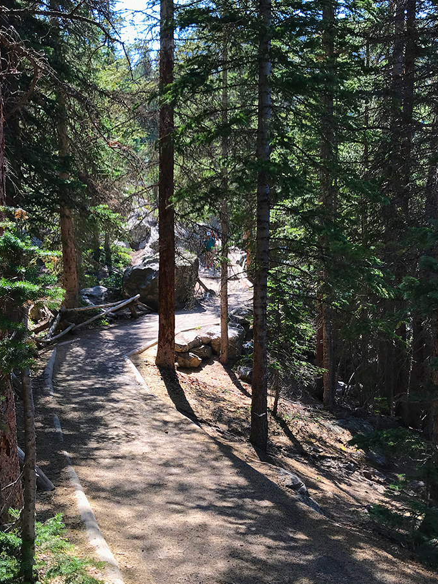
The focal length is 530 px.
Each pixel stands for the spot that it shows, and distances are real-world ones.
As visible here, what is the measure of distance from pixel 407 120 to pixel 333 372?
319 inches

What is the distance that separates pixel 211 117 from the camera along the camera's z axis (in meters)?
13.2

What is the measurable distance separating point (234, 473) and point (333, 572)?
123 inches

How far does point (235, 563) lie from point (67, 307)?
13.4 meters

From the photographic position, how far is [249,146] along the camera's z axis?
11.6m

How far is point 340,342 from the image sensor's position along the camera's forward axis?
16.9 metres

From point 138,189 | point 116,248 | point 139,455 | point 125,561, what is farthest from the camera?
point 116,248

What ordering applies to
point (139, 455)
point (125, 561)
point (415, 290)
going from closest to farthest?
point (125, 561), point (415, 290), point (139, 455)

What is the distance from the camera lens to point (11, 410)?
441 cm

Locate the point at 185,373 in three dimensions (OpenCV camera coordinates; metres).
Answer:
(-0.99, 2.37, 15.44)

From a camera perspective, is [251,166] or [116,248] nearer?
[251,166]

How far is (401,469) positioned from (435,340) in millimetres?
7478

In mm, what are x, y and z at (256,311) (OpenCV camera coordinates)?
(747, 390, 10775)

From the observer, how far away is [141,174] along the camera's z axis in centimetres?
1103

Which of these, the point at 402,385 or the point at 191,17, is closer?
the point at 191,17

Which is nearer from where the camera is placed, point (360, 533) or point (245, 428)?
point (360, 533)

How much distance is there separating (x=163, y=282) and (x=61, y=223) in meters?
4.52

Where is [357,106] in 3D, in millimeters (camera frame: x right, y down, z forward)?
(2541, -3385, 10074)

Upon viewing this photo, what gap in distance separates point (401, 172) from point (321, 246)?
3.54 meters

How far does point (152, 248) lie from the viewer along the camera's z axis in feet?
91.5

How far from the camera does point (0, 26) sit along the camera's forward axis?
7208 millimetres

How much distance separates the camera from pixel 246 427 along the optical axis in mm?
12344

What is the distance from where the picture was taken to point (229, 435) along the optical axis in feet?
37.7
